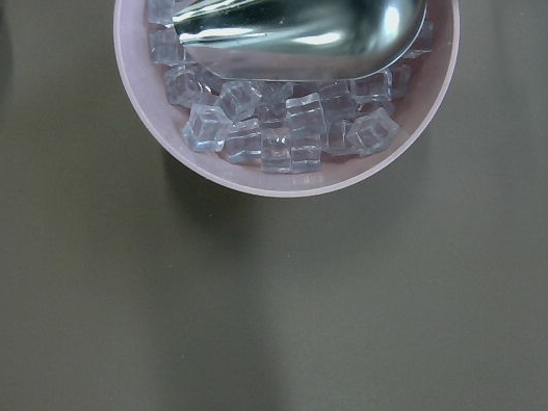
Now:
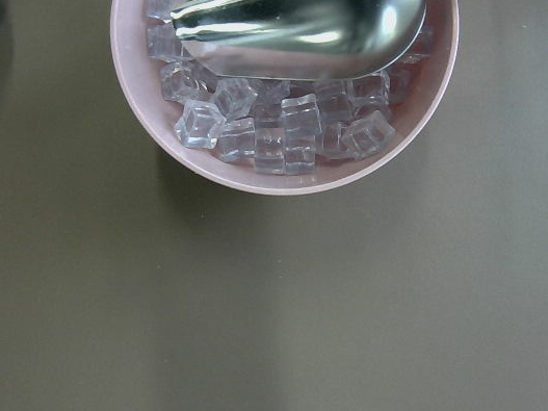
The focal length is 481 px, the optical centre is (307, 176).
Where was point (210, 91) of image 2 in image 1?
[214, 93]
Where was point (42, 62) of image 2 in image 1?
[42, 68]
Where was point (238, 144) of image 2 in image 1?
[245, 145]
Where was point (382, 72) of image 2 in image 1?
[384, 70]
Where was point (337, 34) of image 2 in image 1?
[339, 35]
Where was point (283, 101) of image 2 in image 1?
[287, 101]
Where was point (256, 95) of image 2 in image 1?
[260, 96]
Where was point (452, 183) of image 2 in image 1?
[454, 173]
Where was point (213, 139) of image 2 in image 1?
[220, 142]
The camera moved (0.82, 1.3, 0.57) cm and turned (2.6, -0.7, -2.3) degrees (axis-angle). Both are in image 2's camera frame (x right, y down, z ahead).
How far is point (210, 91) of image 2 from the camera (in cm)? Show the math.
In image 1: (214, 93)
Lens distortion: small
Without the rotation = (214, 93) rotated by (-2.6, 0.7, 2.3) degrees = (224, 112)
Shift in y = 112 − 91 = 21 px
Pixels from centre = 112 − 176 = -64 px
Depth = (focal length × move down − pixels from centre × move ahead) ÷ shift = (481 × 1.3 − (-64) × 0.57) ÷ 21 = (625.3 − (-36.48)) ÷ 21 = 661.78 ÷ 21 = 31.5 cm
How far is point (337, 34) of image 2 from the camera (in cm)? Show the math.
In image 1: (339, 35)
Lens distortion: small
Without the rotation = (339, 35) rotated by (-2.6, 0.7, 2.3) degrees = (350, 60)
Shift in y = 60 − 34 = 26 px
Pixels from centre = 60 − 176 = -116 px
Depth = (focal length × move down − pixels from centre × move ahead) ÷ shift = (481 × 1.3 − (-116) × 0.57) ÷ 26 = (625.3 − (-66.12)) ÷ 26 = 691.42 ÷ 26 = 26.6 cm
